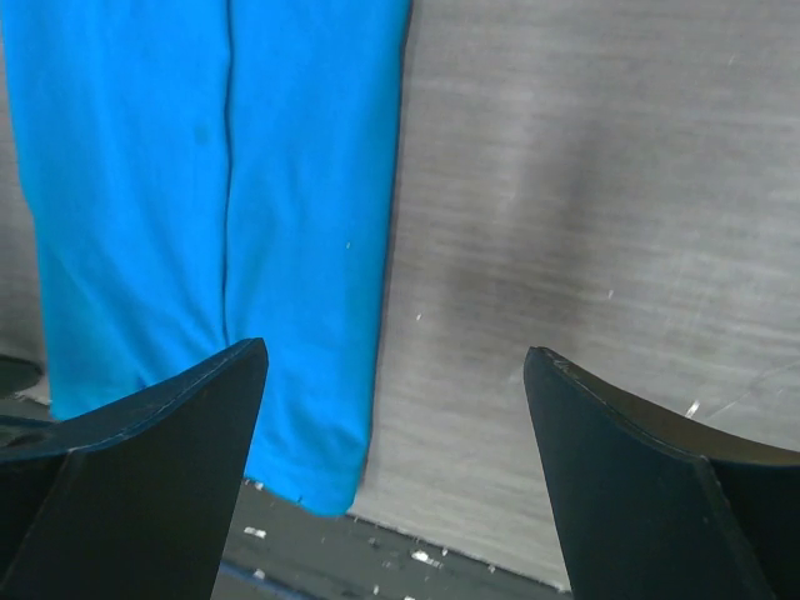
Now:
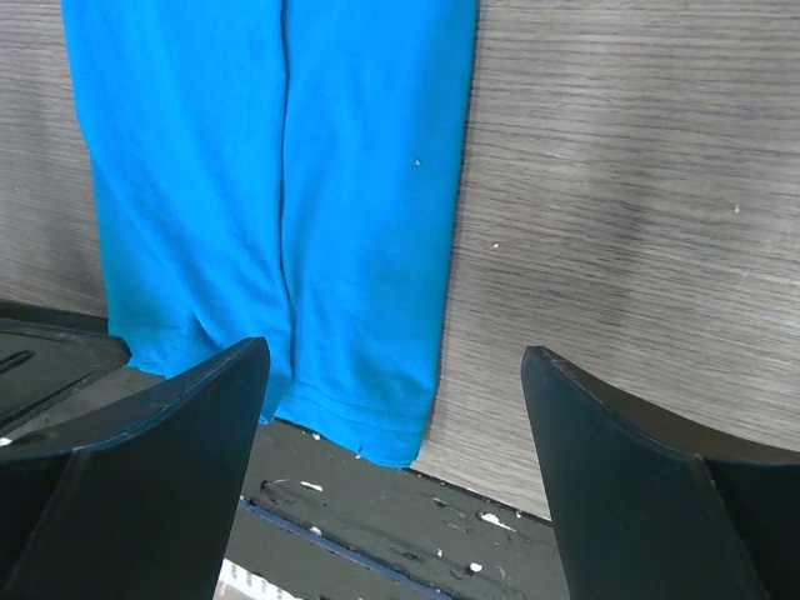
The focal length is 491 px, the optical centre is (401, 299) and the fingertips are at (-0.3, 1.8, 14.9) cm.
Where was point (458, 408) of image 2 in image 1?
[389, 458]
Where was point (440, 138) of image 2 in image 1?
[369, 224]
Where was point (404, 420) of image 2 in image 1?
[340, 471]
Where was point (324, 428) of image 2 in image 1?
[266, 478]
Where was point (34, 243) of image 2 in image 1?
out of view
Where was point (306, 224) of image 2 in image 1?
[247, 294]
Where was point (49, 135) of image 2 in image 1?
out of view
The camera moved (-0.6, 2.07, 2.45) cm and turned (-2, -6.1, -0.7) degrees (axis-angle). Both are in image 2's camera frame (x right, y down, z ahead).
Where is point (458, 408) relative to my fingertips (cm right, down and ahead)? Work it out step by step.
Same point in image 1: (389, 458)
Lens distortion: small
Without the rotation = (389, 458) rotated by (2, 6.1, 0.7) degrees = (439, 440)
Shift in y = 440 - 408 = 32 px
Pixels from centre = 440 - 299 = 141 px
Depth = (focal length × move down - pixels from centre × move ahead) / shift = (491 × 2.07 - 141 × 2.45) / 32 = (1016.37 - 345.45) / 32 = 670.92 / 32 = 21.0 cm
Right of the camera = (x - centre x) × depth / focal length = (458 - 401) × 21.0 / 491 = 2.4 cm
Down from the camera = (y - centre y) × depth / focal length = (408 - 299) × 21.0 / 491 = 4.7 cm
Offset = (right, down, depth) - fingertips = (2.4, 4.7, 21.0) - (-0.3, 1.8, 14.9) = (2.7, 2.9, 6.1) cm
Between the fingers? no
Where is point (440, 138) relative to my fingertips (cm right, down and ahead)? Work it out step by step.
Same point in image 1: (369, 224)
Lens distortion: small
Without the rotation = (369, 224) rotated by (2, 6.1, 0.7) degrees = (422, 206)
Shift in y = 206 - 138 = 68 px
Pixels from centre = 206 - 299 = -93 px
Depth = (focal length × move down - pixels from centre × move ahead) / shift = (491 × 2.07 - (-93) × 2.45) / 68 = (1016.37 - (-227.85)) / 68 = 1244.22 / 68 = 18.3 cm
Right of the camera = (x - centre x) × depth / focal length = (440 - 401) × 18.3 / 491 = 1.5 cm
Down from the camera = (y - centre y) × depth / focal length = (138 - 299) × 18.3 / 491 = -6.0 cm
Offset = (right, down, depth) - fingertips = (1.5, -6.0, 18.3) - (-0.3, 1.8, 14.9) = (1.8, -7.8, 3.4) cm
Between the fingers? no
